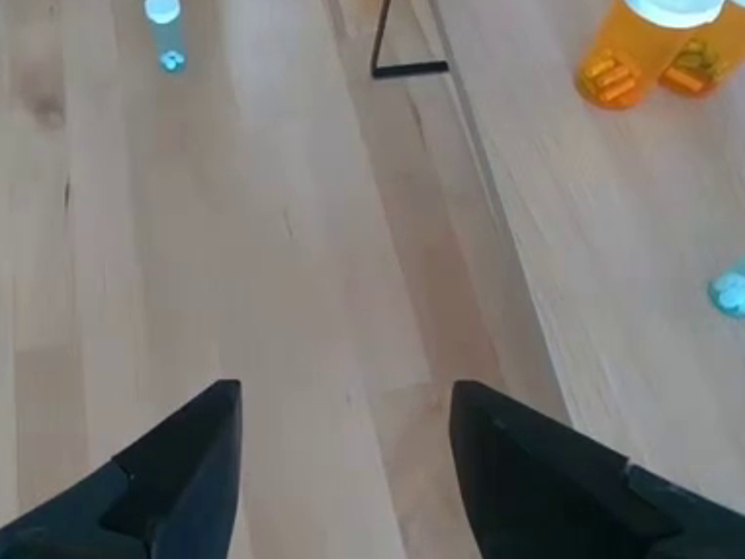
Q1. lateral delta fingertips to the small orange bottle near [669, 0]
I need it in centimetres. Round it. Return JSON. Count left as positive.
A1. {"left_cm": -17}

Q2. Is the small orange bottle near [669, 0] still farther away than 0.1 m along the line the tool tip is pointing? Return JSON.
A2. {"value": true}

